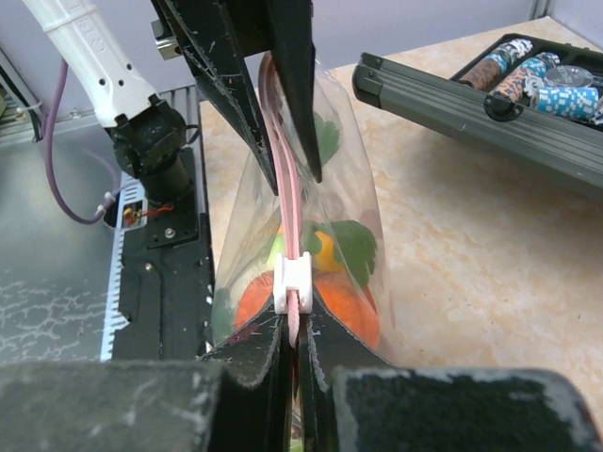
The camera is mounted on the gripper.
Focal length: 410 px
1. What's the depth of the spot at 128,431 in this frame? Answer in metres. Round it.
0.03 m
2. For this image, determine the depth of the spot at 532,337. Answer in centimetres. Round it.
39 cm
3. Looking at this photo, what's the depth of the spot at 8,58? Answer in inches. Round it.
28 in
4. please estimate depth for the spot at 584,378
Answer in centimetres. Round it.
36 cm
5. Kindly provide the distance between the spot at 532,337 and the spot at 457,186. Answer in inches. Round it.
9 in
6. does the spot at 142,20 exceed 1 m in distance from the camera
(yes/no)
No
